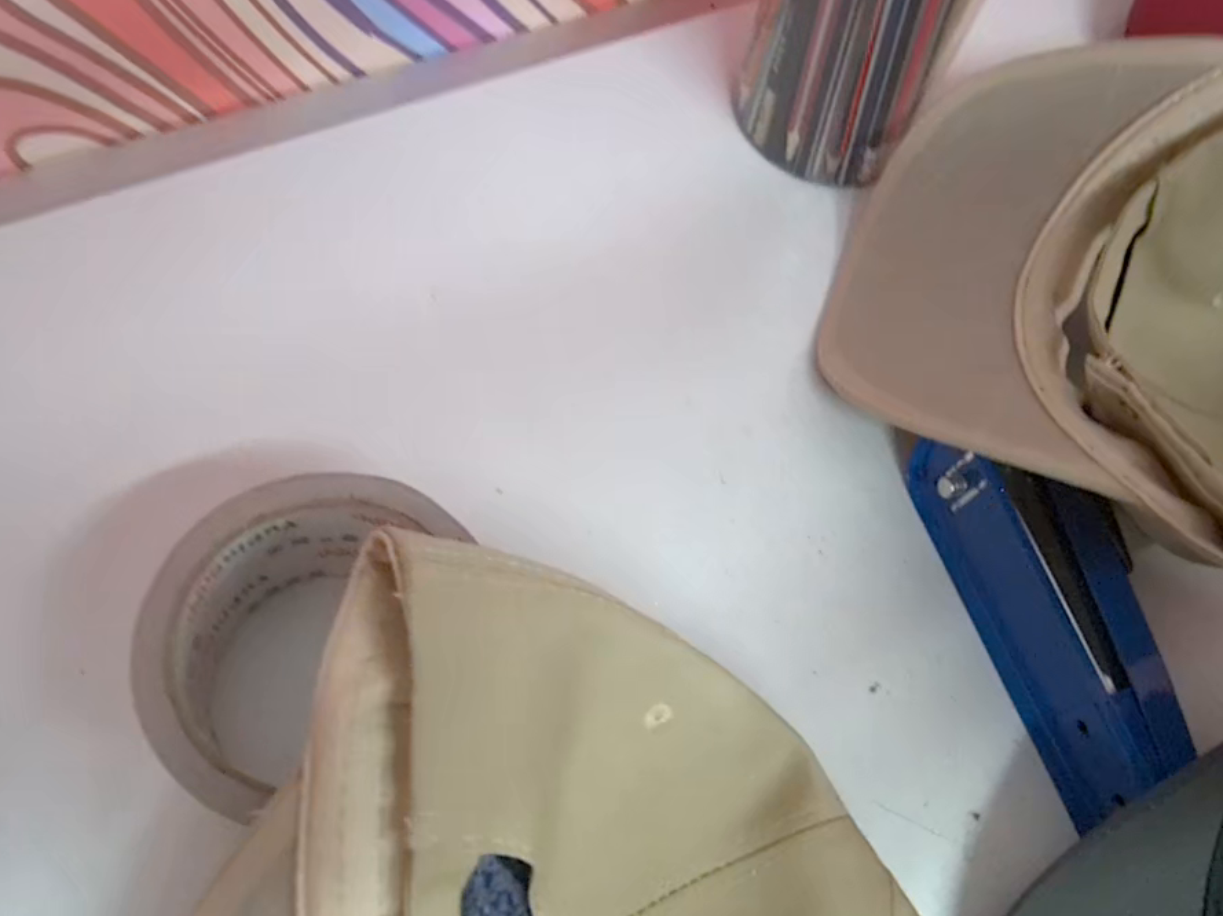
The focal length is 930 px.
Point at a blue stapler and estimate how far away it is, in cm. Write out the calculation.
Location: (1022, 537)
Endpoints: (985, 643), (1126, 573)
Apparent span = sqrt((1126 - 985)^2 + (643 - 573)^2) = 157 px
True span: about 5.5 cm
Distance = focal length * true span / apparent span = 930 * 5.5 / 157 = 32.6 cm
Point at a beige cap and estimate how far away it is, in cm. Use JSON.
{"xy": [1097, 308], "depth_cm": 34.3}
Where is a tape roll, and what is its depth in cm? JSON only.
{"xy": [279, 537], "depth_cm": 27.1}
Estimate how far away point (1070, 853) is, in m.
0.29
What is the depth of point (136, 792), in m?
0.27
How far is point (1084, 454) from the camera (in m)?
0.31
